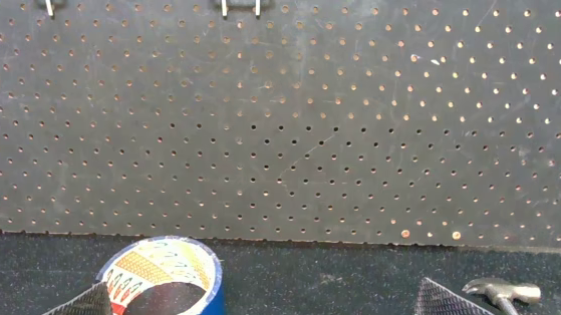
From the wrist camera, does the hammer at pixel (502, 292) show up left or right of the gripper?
Right.
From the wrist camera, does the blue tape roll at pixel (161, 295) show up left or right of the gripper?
Left.
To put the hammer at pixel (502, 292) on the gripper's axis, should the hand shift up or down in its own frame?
Down.
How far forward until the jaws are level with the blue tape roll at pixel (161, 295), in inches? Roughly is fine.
Around 5 in.
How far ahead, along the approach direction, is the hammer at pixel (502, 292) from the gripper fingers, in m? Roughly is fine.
Around 0.12 m.
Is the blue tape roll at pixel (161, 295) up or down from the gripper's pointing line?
Down.
